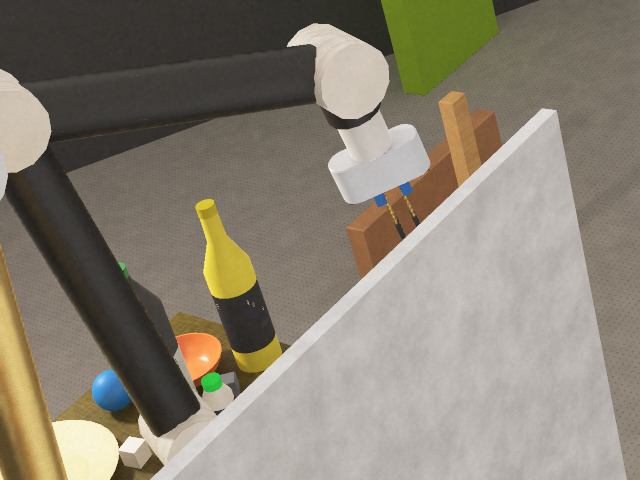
depth to the bottle at pixel <237, 295>:
2.12 m
measured distance the bottle at pixel <237, 295> to the cube at pixel <134, 452>:
0.29 m
greater camera distance (the spot at pixel <206, 305>, the ball at pixel <109, 392>):
The spot at pixel <206, 305>
closer to viewer the spot at pixel <538, 84> vs the cube at pixel <134, 452>:
The cube at pixel <134, 452>
more distant: the spot at pixel <255, 13> or the spot at pixel <419, 155>:
The spot at pixel <255, 13>
the spot at pixel <206, 305> distance from the ball at pixel <109, 392>:
1.59 m
